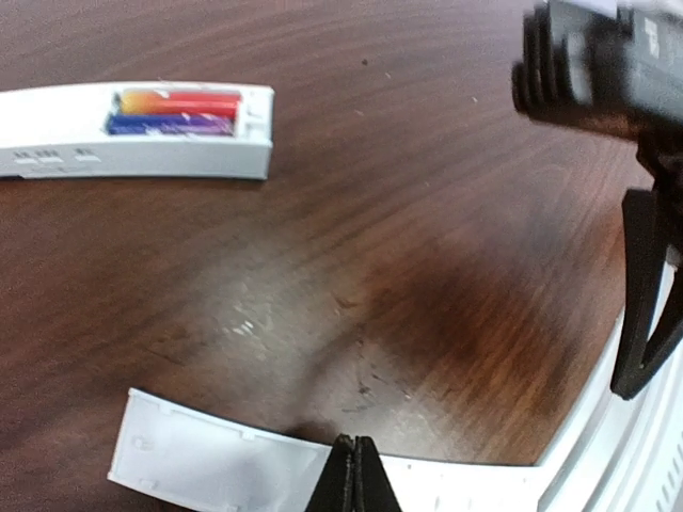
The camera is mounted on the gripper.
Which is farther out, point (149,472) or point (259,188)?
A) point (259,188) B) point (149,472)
A
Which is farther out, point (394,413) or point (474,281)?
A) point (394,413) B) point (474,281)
B
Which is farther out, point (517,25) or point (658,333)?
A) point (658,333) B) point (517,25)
B
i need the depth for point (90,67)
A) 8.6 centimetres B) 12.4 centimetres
B
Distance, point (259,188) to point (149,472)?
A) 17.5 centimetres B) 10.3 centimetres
B
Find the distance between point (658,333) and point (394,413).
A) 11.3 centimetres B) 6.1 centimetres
A
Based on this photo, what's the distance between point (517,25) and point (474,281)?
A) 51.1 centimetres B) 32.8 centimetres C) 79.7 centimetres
B
